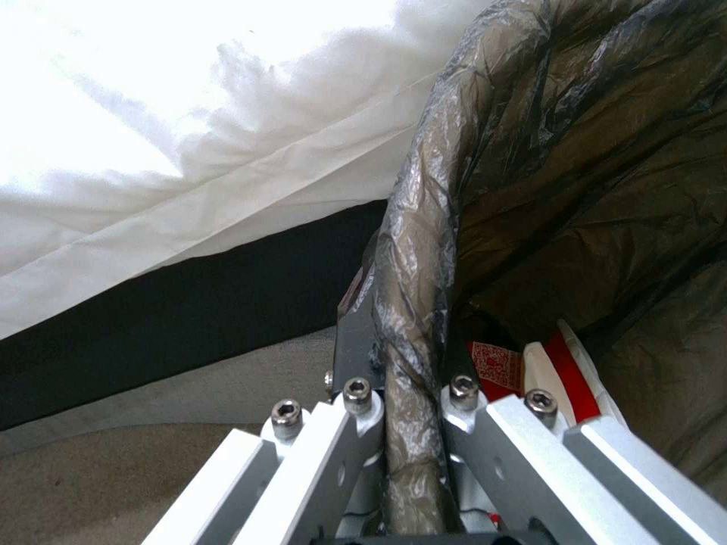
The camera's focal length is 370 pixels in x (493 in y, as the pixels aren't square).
Prompt: What depth would a depth sensor at the camera report for the dark crinkled bag at (x=606, y=190)?
(A) 12 cm
(B) 19 cm
(C) 8 cm
(D) 5 cm
Response: B

Prompt: What's the camera's distance to pixel (x=39, y=391)?
(A) 20 cm
(B) 90 cm
(C) 43 cm
Response: C

Prompt: Tell me the distance from the camera to pixel (x=700, y=230).
(A) 9 cm
(B) 20 cm
(C) 4 cm
(D) 44 cm
Response: B

Prompt: What is the distance between pixel (x=57, y=32) and pixel (x=575, y=302), measured point to point?
(A) 64 cm
(B) 119 cm
(C) 34 cm
(D) 18 cm
Response: C

Prompt: What distance separates pixel (x=575, y=302) from the camera?
(A) 32 cm
(B) 22 cm
Response: B

Prompt: What's the camera's distance to pixel (x=57, y=32)?
(A) 13 cm
(B) 39 cm
(C) 23 cm
(D) 67 cm
Response: C

